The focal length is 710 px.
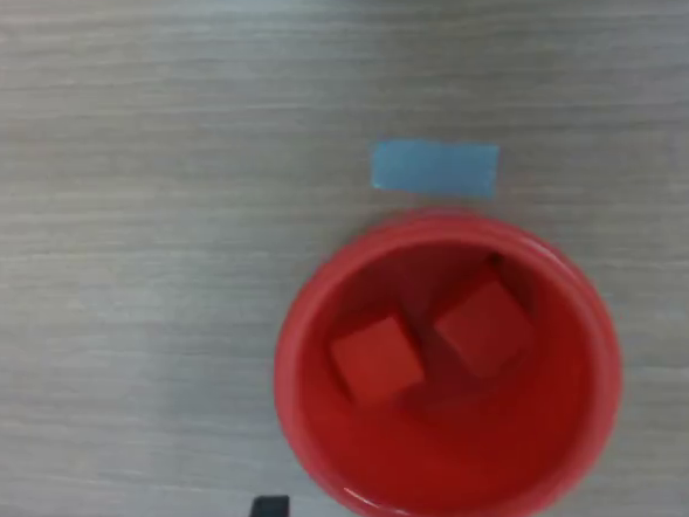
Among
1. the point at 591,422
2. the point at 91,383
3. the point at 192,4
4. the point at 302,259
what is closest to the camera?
the point at 591,422

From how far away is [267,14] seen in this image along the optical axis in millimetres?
246

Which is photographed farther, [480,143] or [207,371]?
[207,371]

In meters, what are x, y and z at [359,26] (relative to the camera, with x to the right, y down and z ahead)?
(0.005, -0.079, 0.245)

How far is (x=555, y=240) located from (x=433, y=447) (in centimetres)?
8.6

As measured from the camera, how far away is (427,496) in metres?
0.218

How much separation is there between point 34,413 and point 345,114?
0.573 ft

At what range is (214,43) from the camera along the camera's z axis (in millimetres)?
250

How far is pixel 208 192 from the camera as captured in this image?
0.264 metres

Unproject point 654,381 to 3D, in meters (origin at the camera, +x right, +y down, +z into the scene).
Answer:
(0.116, 0.046, 0.269)

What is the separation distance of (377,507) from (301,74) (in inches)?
5.71

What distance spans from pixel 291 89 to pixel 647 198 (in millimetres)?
130

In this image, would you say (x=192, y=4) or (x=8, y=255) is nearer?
(x=192, y=4)

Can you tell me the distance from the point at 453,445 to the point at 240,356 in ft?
0.293

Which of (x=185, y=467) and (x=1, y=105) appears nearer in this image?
(x=1, y=105)

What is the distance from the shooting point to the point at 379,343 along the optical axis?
24.7cm

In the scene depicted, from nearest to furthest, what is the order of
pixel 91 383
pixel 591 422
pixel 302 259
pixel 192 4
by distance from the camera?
pixel 591 422, pixel 192 4, pixel 302 259, pixel 91 383

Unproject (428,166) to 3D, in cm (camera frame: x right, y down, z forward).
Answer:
(3.0, -3.3, 25.5)

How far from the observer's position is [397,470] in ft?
0.750

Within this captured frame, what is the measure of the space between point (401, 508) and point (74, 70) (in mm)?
185

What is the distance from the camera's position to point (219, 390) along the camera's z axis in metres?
0.284

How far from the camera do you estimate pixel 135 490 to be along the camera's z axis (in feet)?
0.980

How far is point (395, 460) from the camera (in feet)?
0.767
